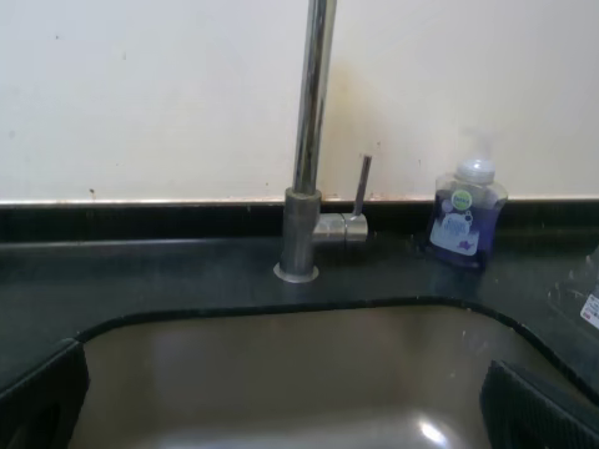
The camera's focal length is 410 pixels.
Input: The point at (116, 192) is how far from the camera, in mm?
Output: 470 mm
Input: Range to the point at (280, 146), in mm?
Output: 495 mm
Input: What's the spatial distance between the point at (186, 34) and the point at (116, 192), in mm?
Output: 194 mm
Input: Range to the point at (187, 248), in mm?
Output: 478 mm
Input: depth from camera for the point at (186, 34)
(Unit: mm)
Output: 421 mm
